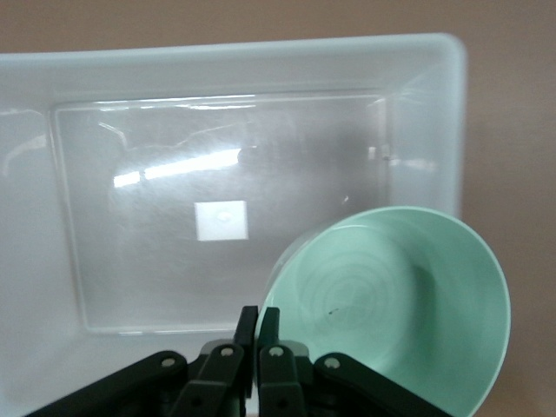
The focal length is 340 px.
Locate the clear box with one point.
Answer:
(417, 114)

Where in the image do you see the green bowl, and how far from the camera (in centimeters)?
[408,304], 20.7 centimeters

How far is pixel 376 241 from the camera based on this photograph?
202 millimetres

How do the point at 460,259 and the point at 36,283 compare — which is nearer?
the point at 460,259

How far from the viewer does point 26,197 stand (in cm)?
26.5

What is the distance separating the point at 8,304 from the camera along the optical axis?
247mm

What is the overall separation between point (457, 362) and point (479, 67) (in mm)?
244

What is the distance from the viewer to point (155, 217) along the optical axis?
1.000 ft

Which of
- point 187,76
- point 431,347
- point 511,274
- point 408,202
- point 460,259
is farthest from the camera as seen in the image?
point 511,274

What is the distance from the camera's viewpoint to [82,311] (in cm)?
31.8

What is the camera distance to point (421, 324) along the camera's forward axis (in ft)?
0.66

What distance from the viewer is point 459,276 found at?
0.18m

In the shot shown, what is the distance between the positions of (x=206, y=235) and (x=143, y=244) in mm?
59

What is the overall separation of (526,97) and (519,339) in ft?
0.75

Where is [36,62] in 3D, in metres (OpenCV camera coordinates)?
(-0.141, -0.086, 0.193)

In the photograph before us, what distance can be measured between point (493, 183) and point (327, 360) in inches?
10.64

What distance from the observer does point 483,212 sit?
30.6 centimetres

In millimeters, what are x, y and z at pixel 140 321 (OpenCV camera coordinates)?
(-135, 105, 321)

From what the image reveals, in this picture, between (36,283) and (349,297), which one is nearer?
(349,297)
